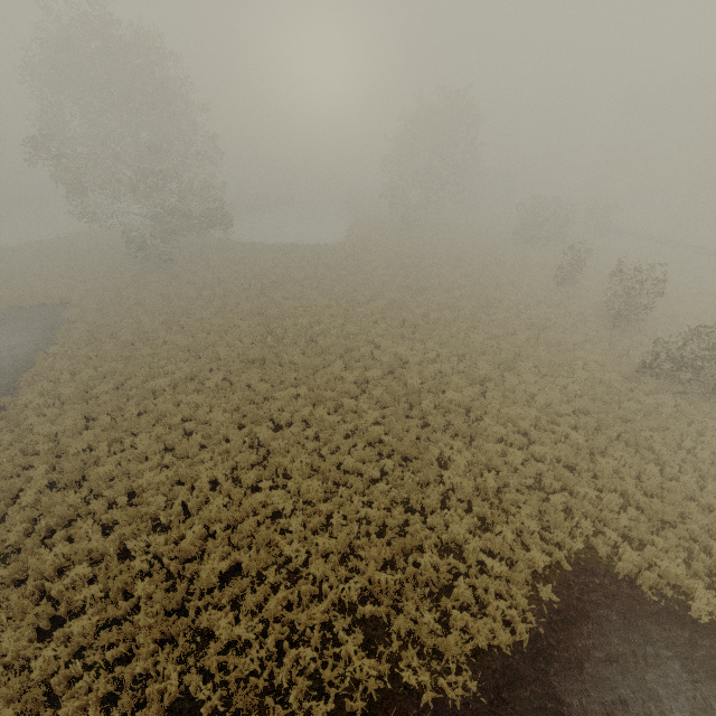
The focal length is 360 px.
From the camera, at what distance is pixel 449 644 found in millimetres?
7609

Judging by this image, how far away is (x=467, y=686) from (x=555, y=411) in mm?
10204

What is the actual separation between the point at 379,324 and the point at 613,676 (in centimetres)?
1611

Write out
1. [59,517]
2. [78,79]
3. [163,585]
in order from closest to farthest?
[163,585] → [59,517] → [78,79]

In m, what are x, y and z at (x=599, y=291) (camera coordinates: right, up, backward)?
(17.44, 4.81, -25.89)

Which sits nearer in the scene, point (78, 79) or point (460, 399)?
point (460, 399)

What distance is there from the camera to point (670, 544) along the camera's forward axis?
963 centimetres

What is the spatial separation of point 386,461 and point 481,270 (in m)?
23.2

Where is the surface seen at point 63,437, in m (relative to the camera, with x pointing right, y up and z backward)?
(-10.82, -2.94, -13.14)

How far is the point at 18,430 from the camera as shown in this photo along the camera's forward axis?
13750 mm

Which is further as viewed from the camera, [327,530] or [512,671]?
[327,530]

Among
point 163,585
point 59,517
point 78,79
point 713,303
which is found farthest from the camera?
point 78,79

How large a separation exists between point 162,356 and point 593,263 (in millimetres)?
34211

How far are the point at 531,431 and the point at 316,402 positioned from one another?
8434 millimetres

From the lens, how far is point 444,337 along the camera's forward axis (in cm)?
1973

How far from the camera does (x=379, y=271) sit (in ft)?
96.4

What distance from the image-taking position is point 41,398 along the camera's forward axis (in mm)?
15000

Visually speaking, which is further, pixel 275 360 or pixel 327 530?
pixel 275 360
